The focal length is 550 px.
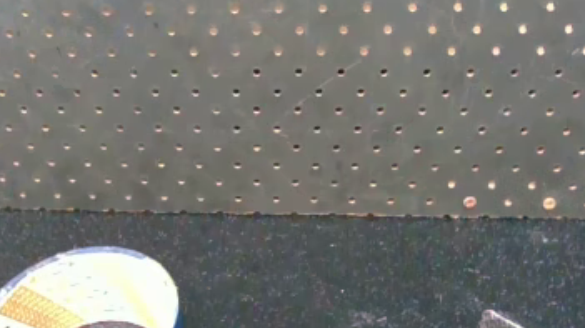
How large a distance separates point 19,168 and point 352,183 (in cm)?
23.4

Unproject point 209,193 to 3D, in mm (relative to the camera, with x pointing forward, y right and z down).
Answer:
(379, -59, 21)

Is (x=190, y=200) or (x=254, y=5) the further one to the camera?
(x=190, y=200)

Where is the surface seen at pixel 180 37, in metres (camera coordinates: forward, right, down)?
(0.328, -0.069, -0.078)

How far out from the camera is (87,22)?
322 millimetres

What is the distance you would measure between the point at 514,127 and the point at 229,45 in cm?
18.6

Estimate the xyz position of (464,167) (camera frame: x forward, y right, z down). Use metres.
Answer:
(0.374, 0.110, 0.002)

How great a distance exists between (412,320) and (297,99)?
0.146 m

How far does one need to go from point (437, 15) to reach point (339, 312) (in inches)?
7.08

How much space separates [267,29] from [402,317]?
7.20 inches

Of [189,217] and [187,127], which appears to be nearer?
[187,127]

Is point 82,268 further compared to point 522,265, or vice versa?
point 522,265

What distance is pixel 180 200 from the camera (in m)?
0.381

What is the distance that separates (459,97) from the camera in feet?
1.153

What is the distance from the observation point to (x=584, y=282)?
34.4 centimetres

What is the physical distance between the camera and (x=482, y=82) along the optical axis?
13.71 inches

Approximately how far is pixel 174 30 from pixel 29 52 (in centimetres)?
9.6

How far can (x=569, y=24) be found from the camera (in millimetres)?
334

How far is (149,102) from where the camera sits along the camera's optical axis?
34.7 cm

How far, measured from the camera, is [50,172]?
36.8cm

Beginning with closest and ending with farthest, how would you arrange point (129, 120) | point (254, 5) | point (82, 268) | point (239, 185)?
point (82, 268), point (254, 5), point (129, 120), point (239, 185)

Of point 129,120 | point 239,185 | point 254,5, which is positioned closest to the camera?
point 254,5

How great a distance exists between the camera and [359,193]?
38.1 cm
